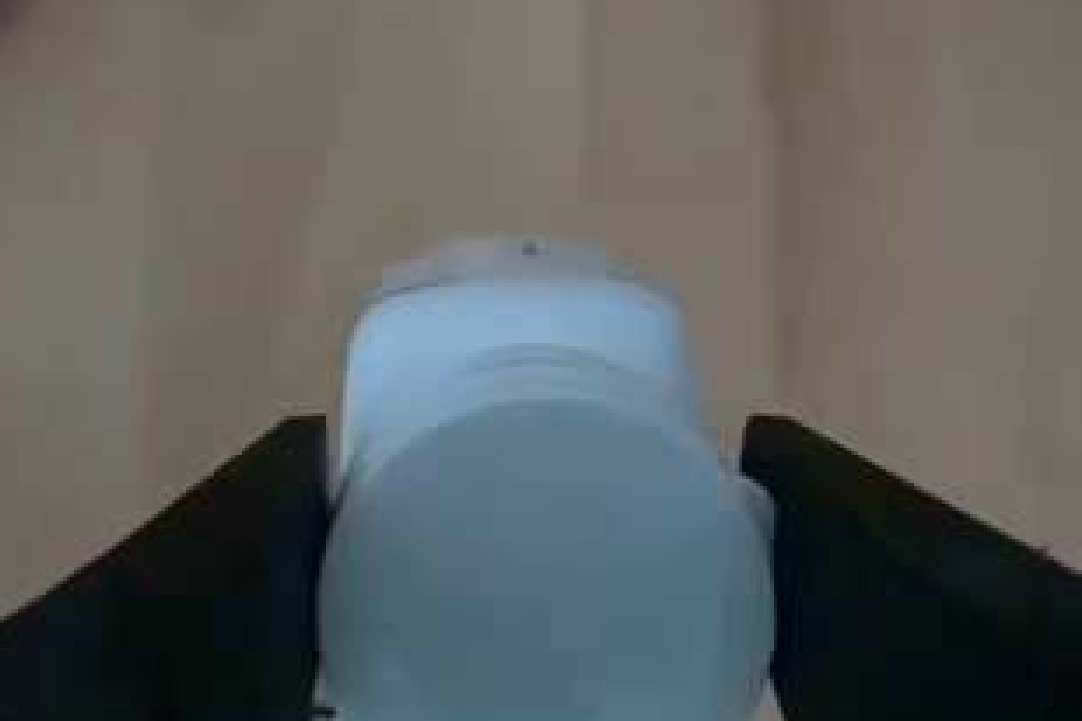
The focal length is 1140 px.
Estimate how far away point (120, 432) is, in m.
0.201
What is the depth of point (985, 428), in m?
0.327
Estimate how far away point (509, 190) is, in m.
0.197
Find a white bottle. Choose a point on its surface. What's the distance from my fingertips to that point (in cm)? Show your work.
Where the fingertips would meet: at (550, 482), depth ≈ 11.0 cm
White bottle: at (541, 575), depth ≈ 8.9 cm
Forward = object depth - fingertip depth = 8.9 - 11.0 = -2.1 cm
Right of the fingertips ≈ -0.3 cm
Down from the fingertips ≈ 0.4 cm
Distance = √(forward² + right² + down²) = √((-2.1)² + (-0.3)² + 0.4²) = 2.2 cm
